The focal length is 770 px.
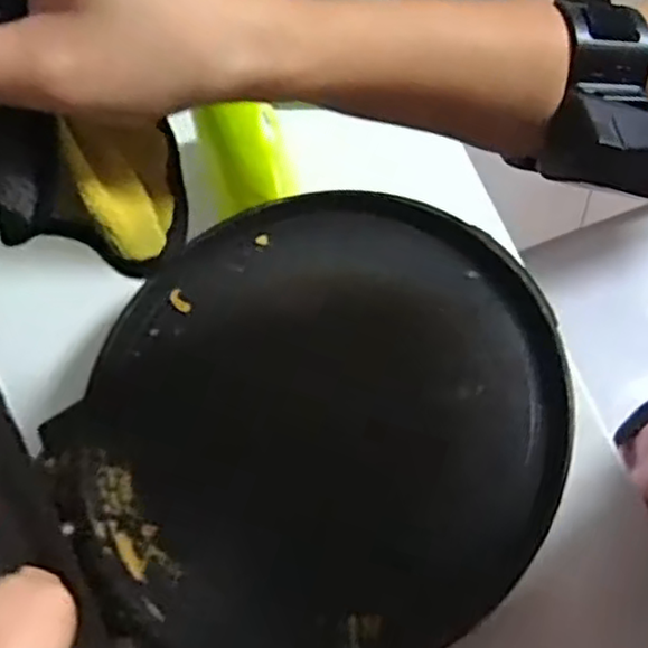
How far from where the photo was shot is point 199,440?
501 mm

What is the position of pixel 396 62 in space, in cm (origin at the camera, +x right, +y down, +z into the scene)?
(2.4, -8.9, 25.3)

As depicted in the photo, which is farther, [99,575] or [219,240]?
[219,240]

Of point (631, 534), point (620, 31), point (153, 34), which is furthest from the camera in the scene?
point (631, 534)

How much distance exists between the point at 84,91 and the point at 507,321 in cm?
32.7

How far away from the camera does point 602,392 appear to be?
79.6 cm

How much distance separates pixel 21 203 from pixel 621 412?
686 mm

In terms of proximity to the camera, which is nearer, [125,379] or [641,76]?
[641,76]

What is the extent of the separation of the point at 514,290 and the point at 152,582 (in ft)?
0.848

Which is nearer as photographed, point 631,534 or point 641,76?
point 641,76

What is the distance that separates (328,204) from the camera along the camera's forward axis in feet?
1.716

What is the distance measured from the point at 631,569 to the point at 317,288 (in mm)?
270

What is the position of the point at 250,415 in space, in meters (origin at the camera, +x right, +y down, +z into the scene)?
(-0.042, 0.053, 0.507)

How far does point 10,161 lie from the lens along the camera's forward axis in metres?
0.244

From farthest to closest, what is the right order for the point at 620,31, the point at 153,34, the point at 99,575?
the point at 99,575
the point at 620,31
the point at 153,34

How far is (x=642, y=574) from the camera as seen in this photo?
0.498 meters

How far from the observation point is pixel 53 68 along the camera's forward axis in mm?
215

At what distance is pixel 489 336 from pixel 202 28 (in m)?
0.314

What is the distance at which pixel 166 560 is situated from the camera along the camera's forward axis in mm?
466

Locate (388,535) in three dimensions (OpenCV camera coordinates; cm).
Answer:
(3.9, 11.6, 46.2)

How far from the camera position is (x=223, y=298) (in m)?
0.526

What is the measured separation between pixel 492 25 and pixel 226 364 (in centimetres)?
30.8

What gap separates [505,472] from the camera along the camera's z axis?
0.456 m
